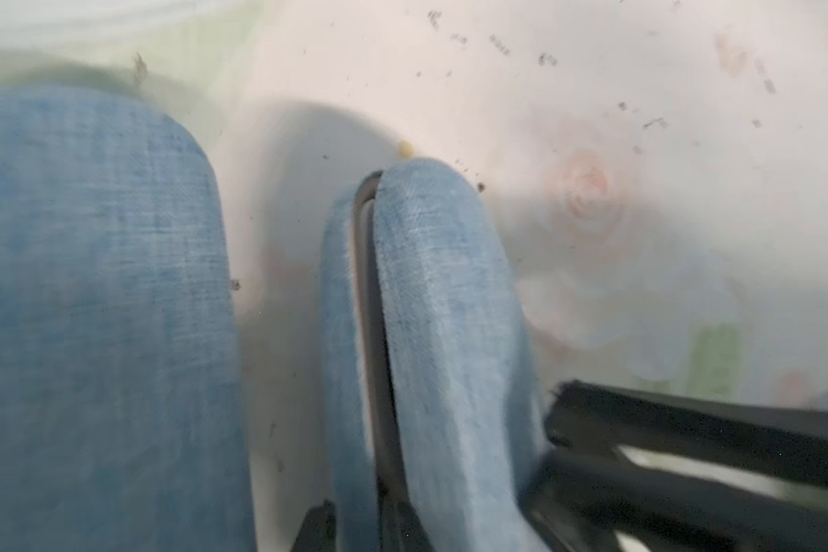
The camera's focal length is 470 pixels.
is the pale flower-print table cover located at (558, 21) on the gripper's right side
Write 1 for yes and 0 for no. 1
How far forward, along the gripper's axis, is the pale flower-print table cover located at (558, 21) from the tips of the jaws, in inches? Roughly 6.4 inches
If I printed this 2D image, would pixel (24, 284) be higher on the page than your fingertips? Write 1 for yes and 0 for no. 1
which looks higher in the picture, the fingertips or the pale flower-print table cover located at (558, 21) The pale flower-print table cover located at (558, 21)
